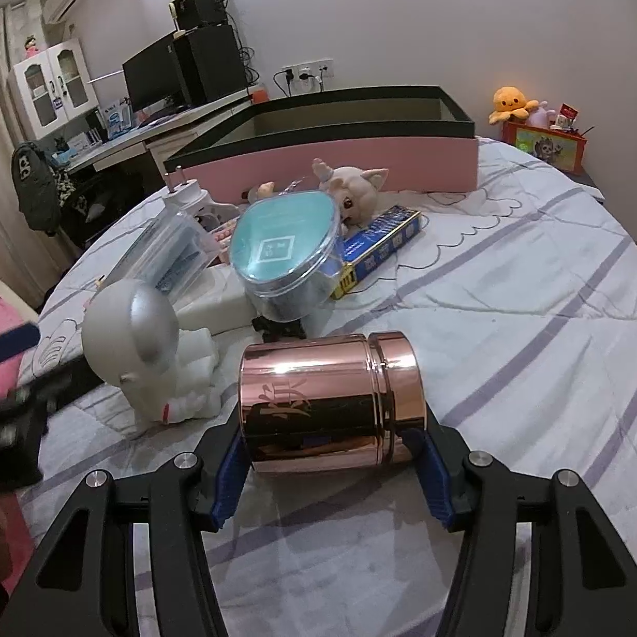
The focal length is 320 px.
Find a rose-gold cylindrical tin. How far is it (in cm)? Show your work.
Location: (340, 402)
Edges: (240, 412), (424, 394)
Size in the image = √((424 - 240)² + (412 - 394)²) = 185 px
Physical size ≈ 5.3 cm
Depth = focal length × physical size / size in the image = 320 × 5.3 / 185 = 9.2 cm
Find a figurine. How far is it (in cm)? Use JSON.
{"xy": [136, 348], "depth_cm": 9.1}
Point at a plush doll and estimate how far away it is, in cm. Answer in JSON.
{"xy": [510, 103], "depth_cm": 80.6}
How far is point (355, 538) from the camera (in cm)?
8.9
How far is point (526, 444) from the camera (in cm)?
9.6
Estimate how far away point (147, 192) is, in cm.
197.0
